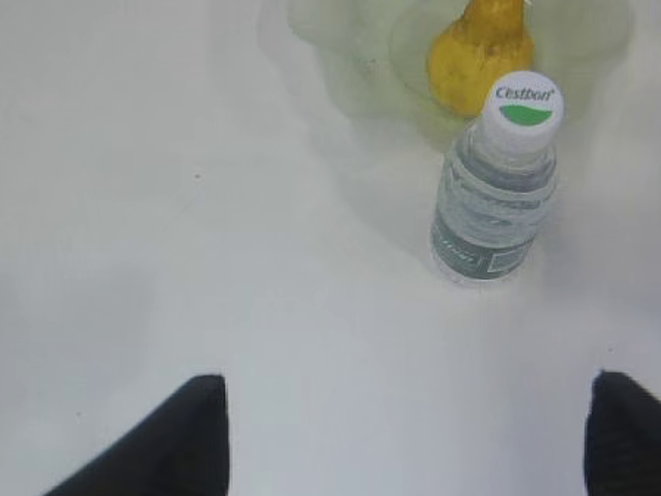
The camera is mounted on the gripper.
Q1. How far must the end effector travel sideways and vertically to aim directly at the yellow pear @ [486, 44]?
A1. right by 51mm, then up by 23mm

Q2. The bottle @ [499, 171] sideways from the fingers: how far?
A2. right by 43mm

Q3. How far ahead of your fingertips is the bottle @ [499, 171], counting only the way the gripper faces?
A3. 206mm

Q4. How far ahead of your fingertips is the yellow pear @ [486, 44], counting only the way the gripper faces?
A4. 349mm

